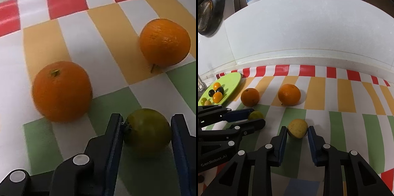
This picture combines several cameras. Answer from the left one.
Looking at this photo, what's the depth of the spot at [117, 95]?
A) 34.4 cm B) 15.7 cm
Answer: B
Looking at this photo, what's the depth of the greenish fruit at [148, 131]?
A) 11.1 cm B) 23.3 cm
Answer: A
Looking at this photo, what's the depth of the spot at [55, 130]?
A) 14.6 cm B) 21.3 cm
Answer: A
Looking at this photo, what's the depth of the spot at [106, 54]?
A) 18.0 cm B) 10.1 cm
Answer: A
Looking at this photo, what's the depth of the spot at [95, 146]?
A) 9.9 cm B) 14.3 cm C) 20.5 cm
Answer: A
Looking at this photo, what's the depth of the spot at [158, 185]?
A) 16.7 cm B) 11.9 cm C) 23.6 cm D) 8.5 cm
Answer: B
